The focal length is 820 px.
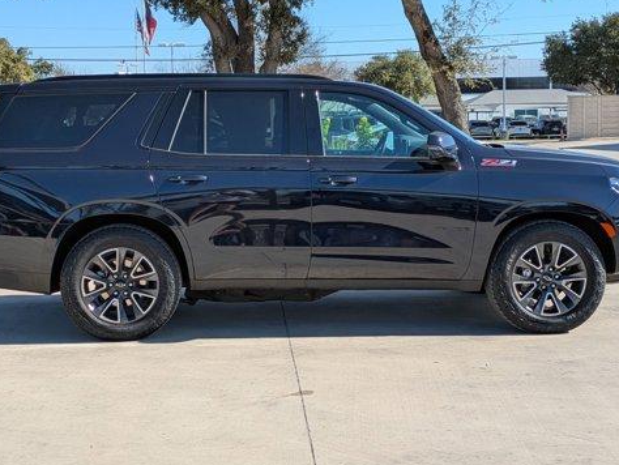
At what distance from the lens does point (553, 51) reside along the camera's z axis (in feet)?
176

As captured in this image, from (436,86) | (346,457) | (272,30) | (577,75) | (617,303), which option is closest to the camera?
(346,457)

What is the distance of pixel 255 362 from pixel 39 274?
175cm

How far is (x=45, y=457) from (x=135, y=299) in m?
2.04

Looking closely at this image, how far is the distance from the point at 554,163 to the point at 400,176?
1170mm

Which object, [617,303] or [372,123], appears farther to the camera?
[617,303]

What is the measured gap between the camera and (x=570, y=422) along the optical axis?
182 inches

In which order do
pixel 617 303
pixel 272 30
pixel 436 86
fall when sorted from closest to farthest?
pixel 617 303 < pixel 436 86 < pixel 272 30

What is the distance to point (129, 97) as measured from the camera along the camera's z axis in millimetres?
6155

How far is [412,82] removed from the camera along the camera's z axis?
61.0 metres

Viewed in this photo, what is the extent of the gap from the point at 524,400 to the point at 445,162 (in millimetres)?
1877

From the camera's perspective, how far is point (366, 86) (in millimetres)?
6224

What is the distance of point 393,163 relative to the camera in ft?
20.0

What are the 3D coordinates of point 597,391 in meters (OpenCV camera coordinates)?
(1.76, 0.97, 5.13)

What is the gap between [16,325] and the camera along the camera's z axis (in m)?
6.84

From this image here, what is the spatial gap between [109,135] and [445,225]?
8.48ft

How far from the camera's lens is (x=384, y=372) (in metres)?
5.50

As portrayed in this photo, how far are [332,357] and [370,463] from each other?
1770 mm

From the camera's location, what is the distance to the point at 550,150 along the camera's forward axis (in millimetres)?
6452

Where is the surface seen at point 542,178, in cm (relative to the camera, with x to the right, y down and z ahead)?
(172, -40, 613)

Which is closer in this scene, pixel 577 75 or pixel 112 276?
pixel 112 276

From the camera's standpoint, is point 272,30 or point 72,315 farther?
point 272,30

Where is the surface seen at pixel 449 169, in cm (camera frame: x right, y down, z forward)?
(103, -47, 608)
